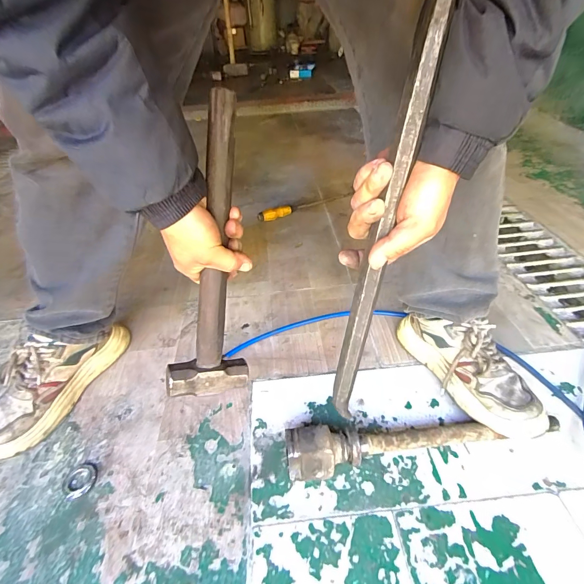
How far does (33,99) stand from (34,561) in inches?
22.23

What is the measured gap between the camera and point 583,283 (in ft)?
2.907

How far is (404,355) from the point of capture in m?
0.685

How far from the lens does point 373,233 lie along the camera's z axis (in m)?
0.355

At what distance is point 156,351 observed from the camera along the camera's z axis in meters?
0.744

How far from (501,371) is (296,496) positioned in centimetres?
37.4

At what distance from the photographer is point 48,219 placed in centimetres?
50.7

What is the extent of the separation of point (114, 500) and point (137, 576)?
112 mm

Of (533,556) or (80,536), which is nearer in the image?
(533,556)

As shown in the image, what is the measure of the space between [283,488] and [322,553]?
0.095 metres

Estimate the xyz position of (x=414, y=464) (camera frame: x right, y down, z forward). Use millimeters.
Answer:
(185, 260, 521)

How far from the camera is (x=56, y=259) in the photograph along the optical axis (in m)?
0.542

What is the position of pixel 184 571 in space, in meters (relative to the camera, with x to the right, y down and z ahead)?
(-0.136, 0.355, 0.440)

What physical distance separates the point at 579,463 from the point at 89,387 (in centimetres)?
84.3

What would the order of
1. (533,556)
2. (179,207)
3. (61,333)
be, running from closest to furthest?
(179,207) → (533,556) → (61,333)

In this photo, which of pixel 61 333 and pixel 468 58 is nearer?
pixel 468 58

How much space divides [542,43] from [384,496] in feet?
1.745

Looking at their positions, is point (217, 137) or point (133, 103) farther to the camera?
point (217, 137)

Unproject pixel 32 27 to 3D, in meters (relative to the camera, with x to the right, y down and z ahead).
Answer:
(-0.188, -0.192, 0.251)

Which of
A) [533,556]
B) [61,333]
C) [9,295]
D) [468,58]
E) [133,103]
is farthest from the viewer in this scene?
[9,295]

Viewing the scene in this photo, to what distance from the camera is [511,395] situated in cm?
51.6

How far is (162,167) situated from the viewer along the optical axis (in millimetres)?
323

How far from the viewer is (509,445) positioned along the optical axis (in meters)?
0.536
